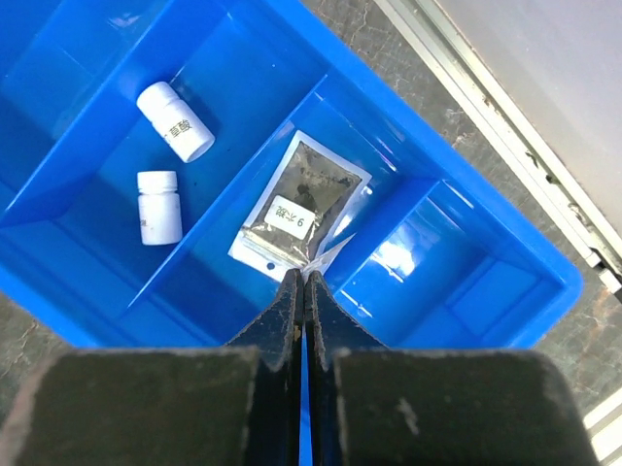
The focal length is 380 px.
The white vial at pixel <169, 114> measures 2.4cm across.
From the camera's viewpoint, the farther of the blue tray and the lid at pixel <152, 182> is the blue tray.
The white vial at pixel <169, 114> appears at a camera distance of 22.7cm.
